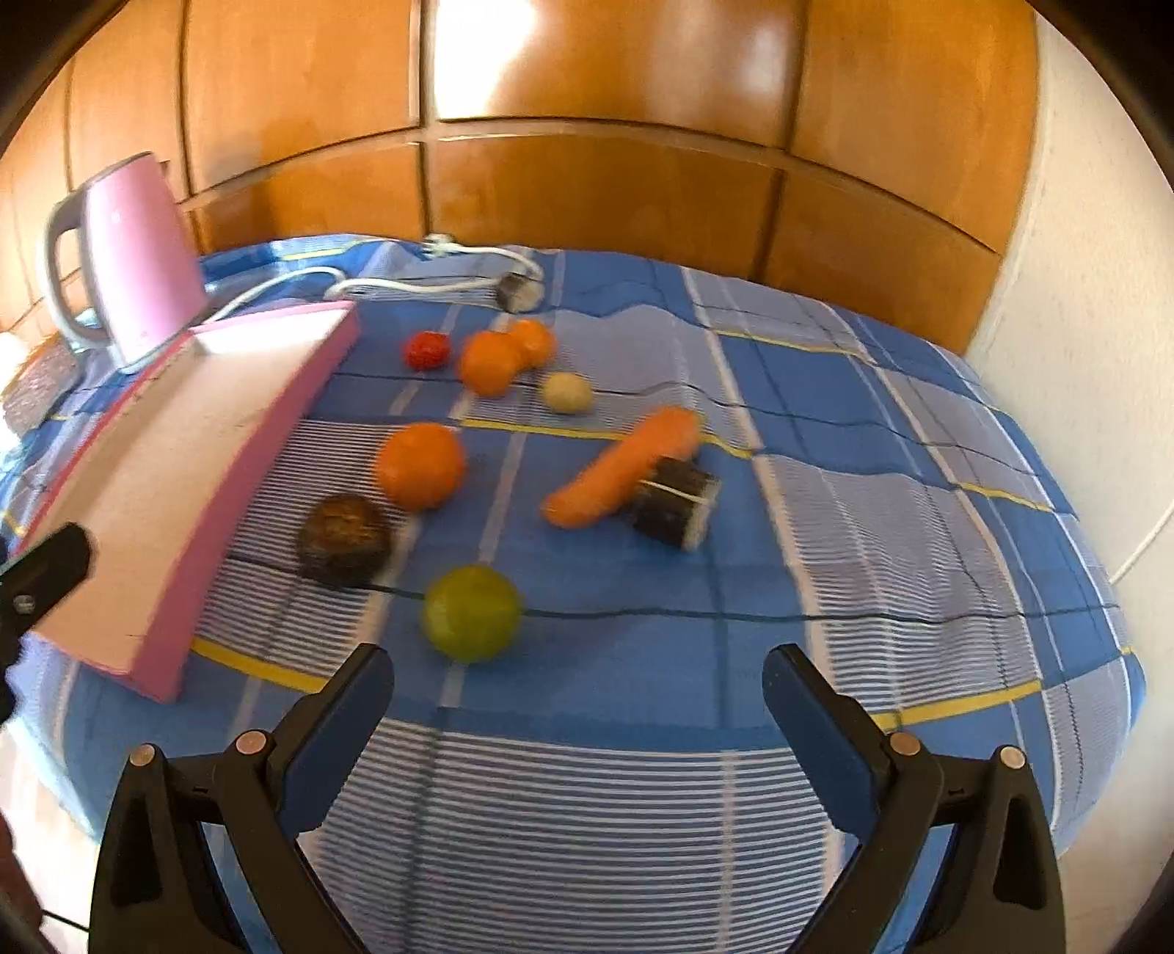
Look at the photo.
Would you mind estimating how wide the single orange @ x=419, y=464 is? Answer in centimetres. 4.1 cm
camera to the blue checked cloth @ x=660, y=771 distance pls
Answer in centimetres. 12.7 cm
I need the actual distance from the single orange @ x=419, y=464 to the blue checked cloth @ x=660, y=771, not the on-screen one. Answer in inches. 5.8 in
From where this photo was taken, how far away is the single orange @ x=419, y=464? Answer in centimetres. 17.9 cm
